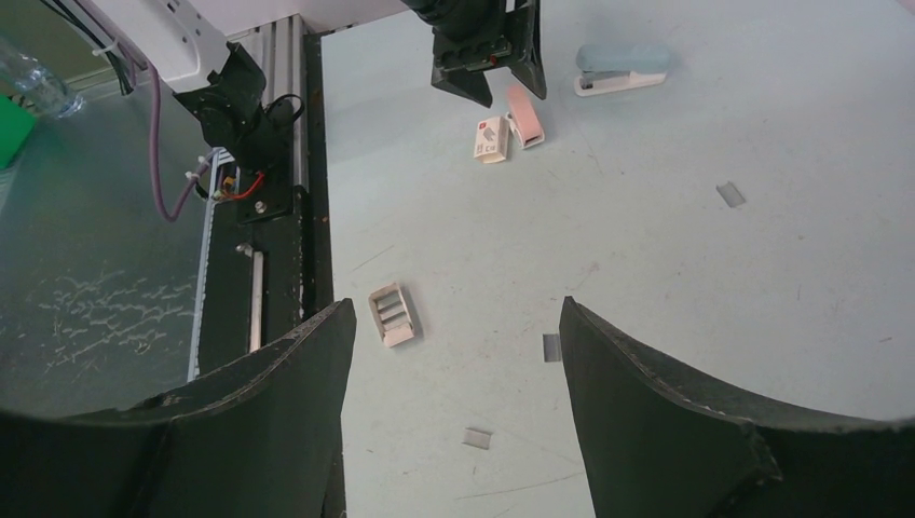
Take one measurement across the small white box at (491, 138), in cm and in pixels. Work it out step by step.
Actual span: about 5.8 cm
Opposite edges: (489, 164), (493, 116)
Apparent span = sqrt((493 - 489)^2 + (164 - 116)^2) = 48 px
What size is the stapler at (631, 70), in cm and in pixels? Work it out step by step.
Actual span: about 9.8 cm
Opposite edges: (582, 70), (666, 70)
Apparent span = 666 - 582 = 84 px
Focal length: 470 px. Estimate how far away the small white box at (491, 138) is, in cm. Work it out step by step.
Depth = focal length * actual span / apparent span = 470 * 5.8 / 48 = 56.8 cm
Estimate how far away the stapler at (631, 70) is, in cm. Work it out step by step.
Depth = focal length * actual span / apparent span = 470 * 9.8 / 84 = 54.8 cm
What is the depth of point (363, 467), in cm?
40.6
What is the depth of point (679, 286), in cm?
42.7
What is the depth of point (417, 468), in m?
0.396
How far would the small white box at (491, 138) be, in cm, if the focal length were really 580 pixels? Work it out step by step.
Depth = focal length * actual span / apparent span = 580 * 5.8 / 48 = 70.1 cm
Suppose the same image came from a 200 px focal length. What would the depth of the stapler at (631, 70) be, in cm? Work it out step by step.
Depth = focal length * actual span / apparent span = 200 * 9.8 / 84 = 23.3 cm
